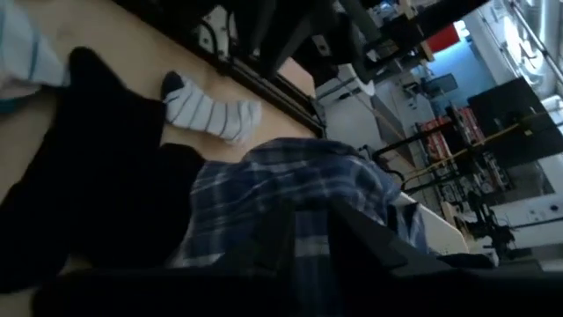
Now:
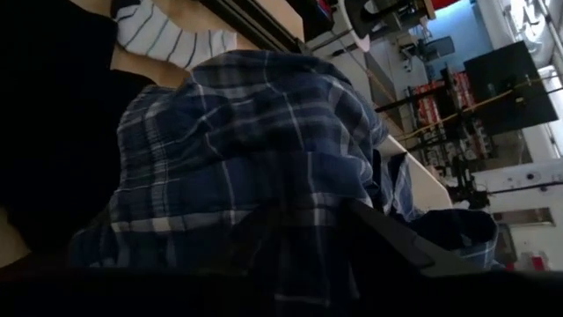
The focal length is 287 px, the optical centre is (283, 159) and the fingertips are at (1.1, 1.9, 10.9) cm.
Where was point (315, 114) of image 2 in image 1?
[340, 186]
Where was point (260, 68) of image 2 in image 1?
[298, 150]
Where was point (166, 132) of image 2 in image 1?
[228, 196]
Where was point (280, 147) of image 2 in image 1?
[313, 209]
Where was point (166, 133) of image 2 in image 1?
[228, 196]
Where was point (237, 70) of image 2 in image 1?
[281, 152]
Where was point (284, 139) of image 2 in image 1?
[317, 203]
